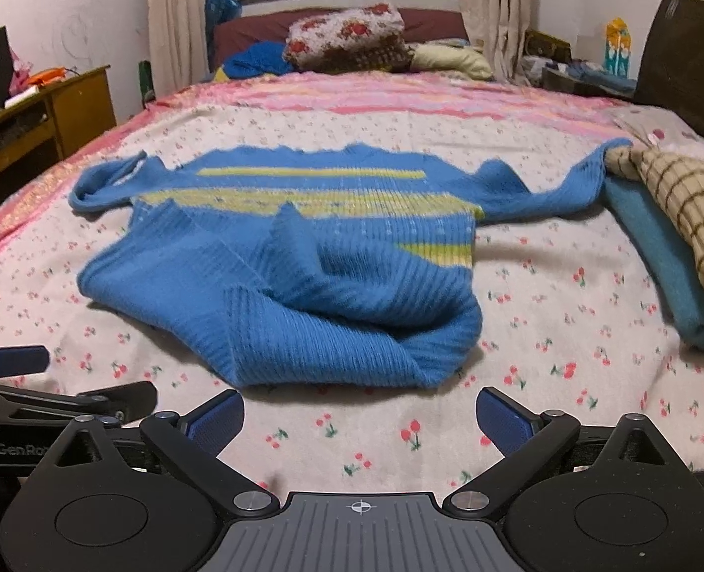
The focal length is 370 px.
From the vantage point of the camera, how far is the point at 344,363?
194 millimetres

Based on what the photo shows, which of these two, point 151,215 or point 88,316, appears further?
point 151,215

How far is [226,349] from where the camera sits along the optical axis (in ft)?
0.72

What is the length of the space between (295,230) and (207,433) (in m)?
0.17

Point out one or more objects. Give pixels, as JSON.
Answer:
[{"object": "dark headboard", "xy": [700, 69]}, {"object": "wooden desk", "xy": [39, 119]}]

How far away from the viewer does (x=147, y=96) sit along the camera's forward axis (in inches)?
79.38

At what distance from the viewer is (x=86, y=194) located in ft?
1.38

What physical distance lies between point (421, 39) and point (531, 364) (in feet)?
6.90

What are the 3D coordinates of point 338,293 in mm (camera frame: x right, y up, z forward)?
(-8, -4, 207)

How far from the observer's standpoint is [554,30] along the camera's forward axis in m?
1.64

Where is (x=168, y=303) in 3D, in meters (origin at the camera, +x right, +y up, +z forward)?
(-0.128, -0.011, 0.237)

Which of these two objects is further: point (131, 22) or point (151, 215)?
point (131, 22)

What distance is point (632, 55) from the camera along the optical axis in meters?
1.18

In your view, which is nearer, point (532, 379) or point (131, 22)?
point (532, 379)

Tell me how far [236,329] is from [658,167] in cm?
38.1

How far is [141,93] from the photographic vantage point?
79.32 inches

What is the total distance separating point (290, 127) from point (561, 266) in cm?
51.7

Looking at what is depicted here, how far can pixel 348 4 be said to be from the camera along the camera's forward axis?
183.0 centimetres
